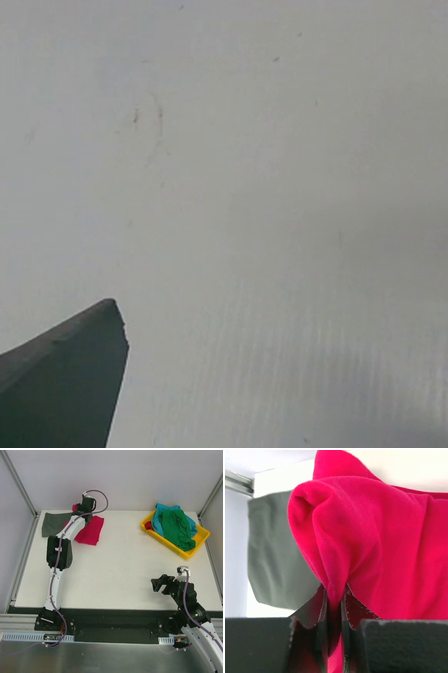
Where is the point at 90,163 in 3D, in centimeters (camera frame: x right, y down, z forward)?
(-7.1, -3.2, 33.9)

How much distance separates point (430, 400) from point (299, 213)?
9.7 cm

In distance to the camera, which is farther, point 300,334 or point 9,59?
point 9,59

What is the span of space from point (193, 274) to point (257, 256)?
0.111ft

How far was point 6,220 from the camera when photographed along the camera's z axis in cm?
35.8

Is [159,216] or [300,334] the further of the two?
[159,216]

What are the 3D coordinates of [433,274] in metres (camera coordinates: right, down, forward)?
(0.081, 0.020, 0.225)

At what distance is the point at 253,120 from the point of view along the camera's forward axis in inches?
11.47

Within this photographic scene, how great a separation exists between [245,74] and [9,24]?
0.197 m

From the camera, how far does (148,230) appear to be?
11.93 inches

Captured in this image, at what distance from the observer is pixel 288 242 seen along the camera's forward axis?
262 mm

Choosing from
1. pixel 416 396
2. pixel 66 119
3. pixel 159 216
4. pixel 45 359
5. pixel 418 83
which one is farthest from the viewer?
pixel 66 119

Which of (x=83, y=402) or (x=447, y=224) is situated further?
(x=447, y=224)

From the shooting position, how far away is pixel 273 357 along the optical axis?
249 millimetres

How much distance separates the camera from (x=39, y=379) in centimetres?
10.5

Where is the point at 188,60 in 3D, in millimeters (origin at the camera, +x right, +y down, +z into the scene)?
(-18, -86, 325)

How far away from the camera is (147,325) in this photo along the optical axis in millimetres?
286

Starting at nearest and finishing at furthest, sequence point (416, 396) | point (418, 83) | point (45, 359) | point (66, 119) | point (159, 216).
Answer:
point (45, 359)
point (416, 396)
point (418, 83)
point (159, 216)
point (66, 119)

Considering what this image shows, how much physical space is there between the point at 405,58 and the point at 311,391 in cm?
15.0

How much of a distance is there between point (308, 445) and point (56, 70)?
0.267m

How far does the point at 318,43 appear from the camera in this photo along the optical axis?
286 mm

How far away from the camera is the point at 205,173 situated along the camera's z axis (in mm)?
296

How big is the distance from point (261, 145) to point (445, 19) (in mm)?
100
